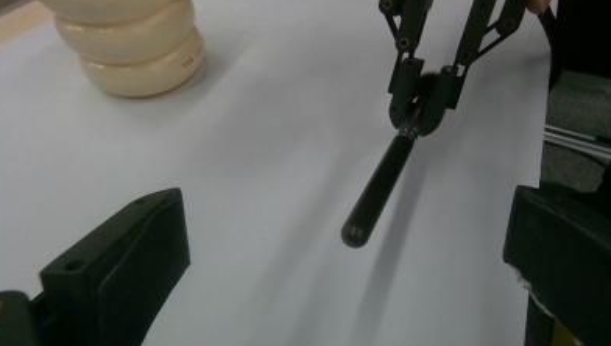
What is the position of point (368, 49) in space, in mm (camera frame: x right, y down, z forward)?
(63, -123, 337)

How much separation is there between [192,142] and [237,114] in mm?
44

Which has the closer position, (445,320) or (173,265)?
(173,265)

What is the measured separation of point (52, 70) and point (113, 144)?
127 millimetres

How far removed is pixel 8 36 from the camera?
0.380 meters

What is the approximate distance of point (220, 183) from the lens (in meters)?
0.237

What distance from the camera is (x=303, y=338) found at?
176 millimetres

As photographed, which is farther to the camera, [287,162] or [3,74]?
[3,74]

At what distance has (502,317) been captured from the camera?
0.595 feet

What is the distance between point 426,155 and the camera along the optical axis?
0.828ft

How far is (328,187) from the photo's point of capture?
0.769ft

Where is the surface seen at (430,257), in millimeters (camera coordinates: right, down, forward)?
(76, 52, 203)

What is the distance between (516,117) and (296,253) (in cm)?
21.6

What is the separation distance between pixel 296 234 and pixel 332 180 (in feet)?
0.161

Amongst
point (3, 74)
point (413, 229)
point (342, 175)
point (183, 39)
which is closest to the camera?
point (413, 229)

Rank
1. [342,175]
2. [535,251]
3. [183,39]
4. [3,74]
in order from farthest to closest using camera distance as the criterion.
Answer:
[3,74] → [183,39] → [342,175] → [535,251]

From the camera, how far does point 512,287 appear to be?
0.628 ft

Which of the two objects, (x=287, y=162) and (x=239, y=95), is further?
(x=239, y=95)

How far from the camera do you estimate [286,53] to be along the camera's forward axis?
0.332 metres

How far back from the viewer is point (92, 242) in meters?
0.065

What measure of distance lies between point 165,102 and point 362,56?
0.608 ft

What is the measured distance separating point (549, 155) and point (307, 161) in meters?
1.189

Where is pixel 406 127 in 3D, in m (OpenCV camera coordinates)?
(0.057, -0.026, 0.193)
